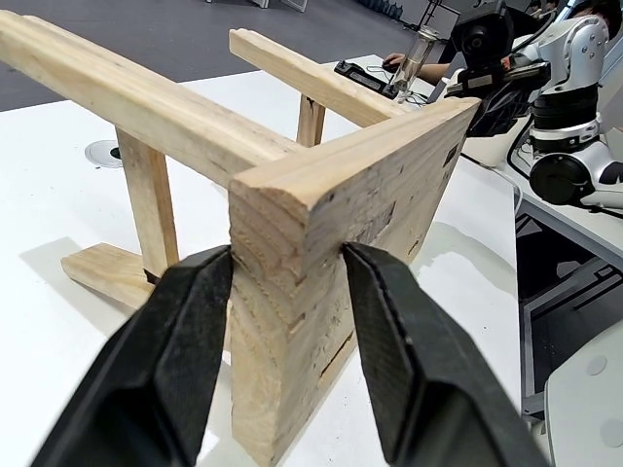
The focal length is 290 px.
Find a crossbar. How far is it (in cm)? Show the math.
Pixel: (151, 208)
Edges: (131, 202), (169, 194)
Span in pixels = sqrt((169 - 131)^2 + (202 - 194)^2) = 39 px
Actual span: about 2.2 cm
Depth = focal length * actual span / span in pixels = 290 * 2.2 / 39 = 16.4 cm
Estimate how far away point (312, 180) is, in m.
0.08
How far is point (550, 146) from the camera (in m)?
0.37
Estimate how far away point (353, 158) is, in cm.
9.4
